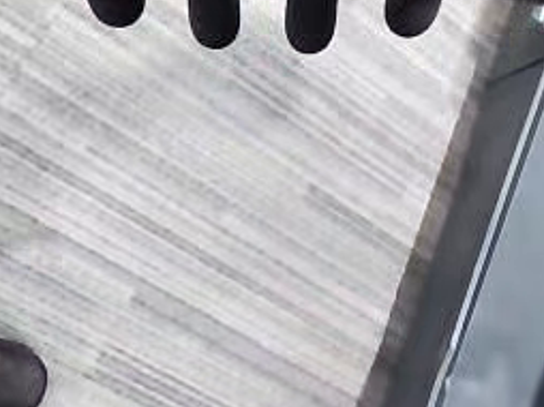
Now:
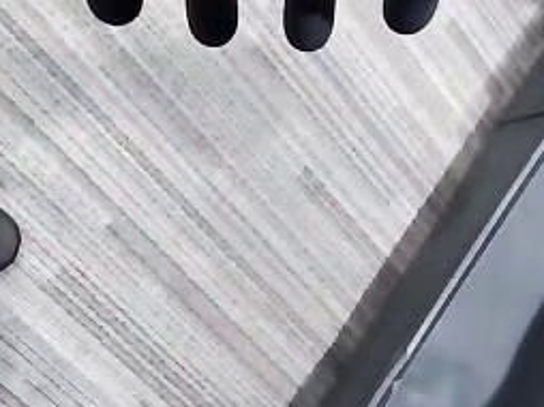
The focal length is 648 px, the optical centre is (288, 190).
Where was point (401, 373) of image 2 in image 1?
[451, 368]
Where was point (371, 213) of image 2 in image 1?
[385, 210]
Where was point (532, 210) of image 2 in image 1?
[541, 170]
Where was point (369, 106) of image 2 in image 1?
[356, 107]
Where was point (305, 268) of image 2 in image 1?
[334, 284]
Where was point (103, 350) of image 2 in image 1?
out of view
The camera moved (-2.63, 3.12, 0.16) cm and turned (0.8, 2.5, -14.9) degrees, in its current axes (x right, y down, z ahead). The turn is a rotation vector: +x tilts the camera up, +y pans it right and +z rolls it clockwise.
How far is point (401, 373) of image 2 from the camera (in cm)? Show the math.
Match in image 1: (451, 368)
Lens distortion: small
Without the rotation = (451, 368) rotated by (-0.8, -2.5, 14.9) degrees = (370, 408)
Shift in y = 408 - 373 = 35 px
Pixels from centre = 408 - 190 = 218 px
Depth = (focal length * move down - pixels from centre * move ahead) / shift = (648 * 3.12 - 218 * 0.16) / 35 = (2021.76 - 34.88) / 35 = 1986.88 / 35 = 56.8 cm
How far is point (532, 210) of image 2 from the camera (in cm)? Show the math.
Match in image 1: (541, 170)
Lens distortion: small
Without the rotation = (541, 170) rotated by (-0.8, -2.5, 14.9) degrees = (505, 240)
Shift in y = 240 - 210 = 30 px
Pixels from centre = 240 - 190 = 50 px
Depth = (focal length * move down - pixels from centre * move ahead) / shift = (648 * 3.12 - 50 * 0.16) / 30 = (2021.76 - 8) / 30 = 2013.76 / 30 = 67.1 cm
